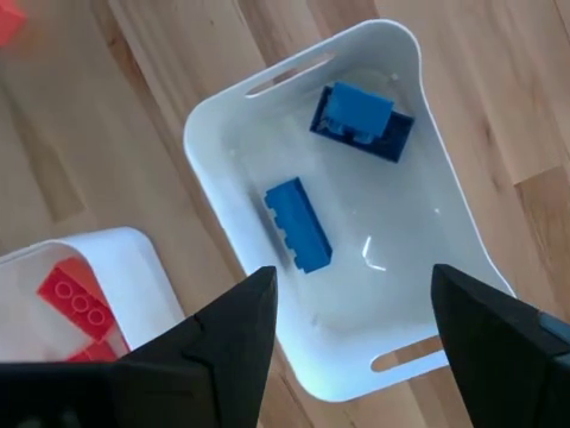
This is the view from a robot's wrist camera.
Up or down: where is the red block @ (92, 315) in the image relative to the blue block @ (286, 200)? Down
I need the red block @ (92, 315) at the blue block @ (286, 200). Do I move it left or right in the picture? Right
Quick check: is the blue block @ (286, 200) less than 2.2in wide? Yes
